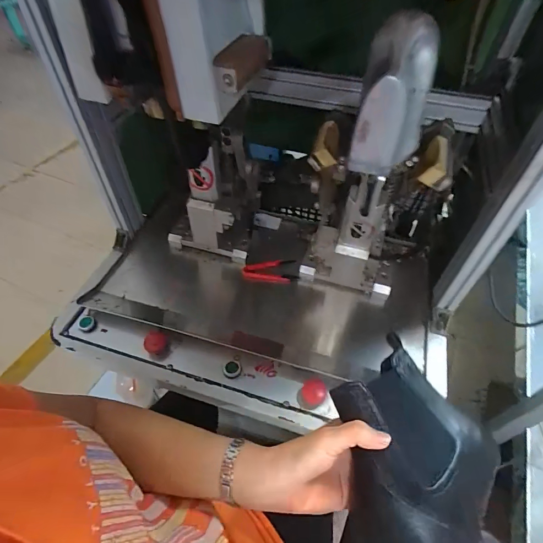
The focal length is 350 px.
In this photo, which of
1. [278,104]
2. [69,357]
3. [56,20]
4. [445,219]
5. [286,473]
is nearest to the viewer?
[286,473]

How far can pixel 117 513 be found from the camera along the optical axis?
0.892 feet

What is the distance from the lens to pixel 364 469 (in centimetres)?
30.2

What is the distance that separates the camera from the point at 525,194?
1.507 feet

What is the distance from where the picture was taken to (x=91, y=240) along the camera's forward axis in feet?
6.972

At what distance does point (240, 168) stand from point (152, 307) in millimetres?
314

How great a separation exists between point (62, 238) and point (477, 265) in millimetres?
2264

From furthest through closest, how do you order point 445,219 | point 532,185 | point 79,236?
point 79,236, point 445,219, point 532,185

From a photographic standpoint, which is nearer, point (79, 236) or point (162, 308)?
point (162, 308)

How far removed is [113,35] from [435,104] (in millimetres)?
520

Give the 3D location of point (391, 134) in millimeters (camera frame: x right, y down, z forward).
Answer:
(100, -114, 289)

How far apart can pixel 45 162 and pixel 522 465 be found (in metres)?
2.868

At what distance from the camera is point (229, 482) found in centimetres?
32.0

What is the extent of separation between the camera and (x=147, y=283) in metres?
0.713

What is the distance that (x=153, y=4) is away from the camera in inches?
14.16

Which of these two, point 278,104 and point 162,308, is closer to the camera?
point 162,308

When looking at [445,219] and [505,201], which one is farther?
[445,219]

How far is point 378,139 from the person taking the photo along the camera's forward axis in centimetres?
28.6

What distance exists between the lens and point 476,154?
770 millimetres

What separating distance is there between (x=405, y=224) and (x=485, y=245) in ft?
1.576

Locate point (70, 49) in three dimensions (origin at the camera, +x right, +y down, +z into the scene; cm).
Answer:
(-24.0, -26.6, 41.6)

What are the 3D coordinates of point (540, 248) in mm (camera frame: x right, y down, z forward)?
(756, -66, 978)

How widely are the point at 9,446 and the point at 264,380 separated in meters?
0.404
